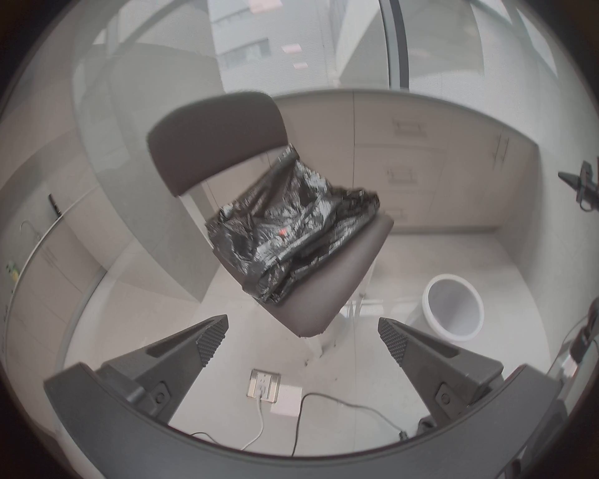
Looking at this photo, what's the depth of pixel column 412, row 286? Somewhere near 68.6cm.
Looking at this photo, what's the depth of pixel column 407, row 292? Somewhere near 66.8cm.
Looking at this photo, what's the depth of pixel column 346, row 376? Somewhere near 47.1cm.
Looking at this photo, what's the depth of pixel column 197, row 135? Somewhere near 29.5cm.
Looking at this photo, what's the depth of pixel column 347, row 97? Somewhere near 46.3cm.
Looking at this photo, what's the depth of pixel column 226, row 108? Somewhere near 31.5cm.
